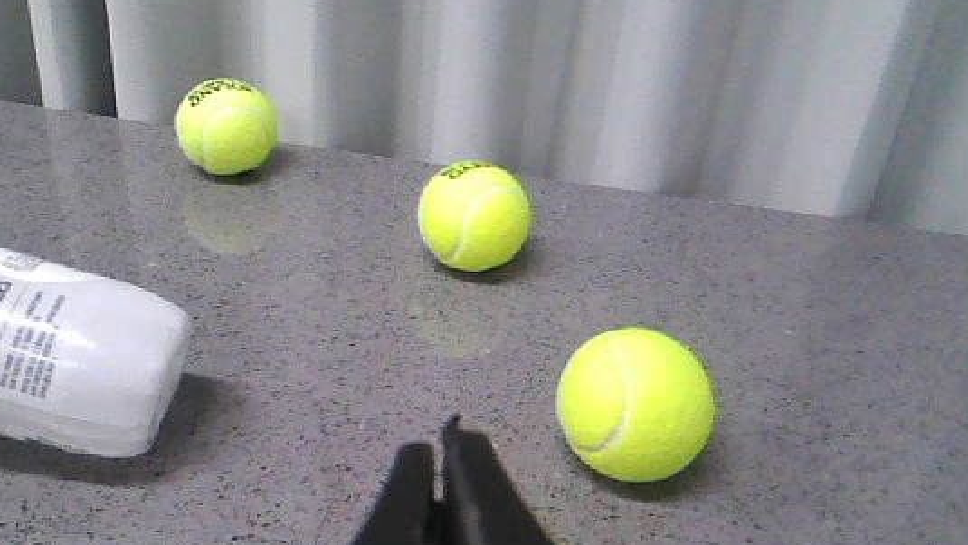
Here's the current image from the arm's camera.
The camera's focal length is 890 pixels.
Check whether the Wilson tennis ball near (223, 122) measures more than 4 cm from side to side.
Yes.
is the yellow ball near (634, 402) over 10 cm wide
No.
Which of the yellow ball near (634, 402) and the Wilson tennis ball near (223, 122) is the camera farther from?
The Wilson tennis ball.
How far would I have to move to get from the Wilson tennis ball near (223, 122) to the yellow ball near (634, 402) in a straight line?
35.3 cm.
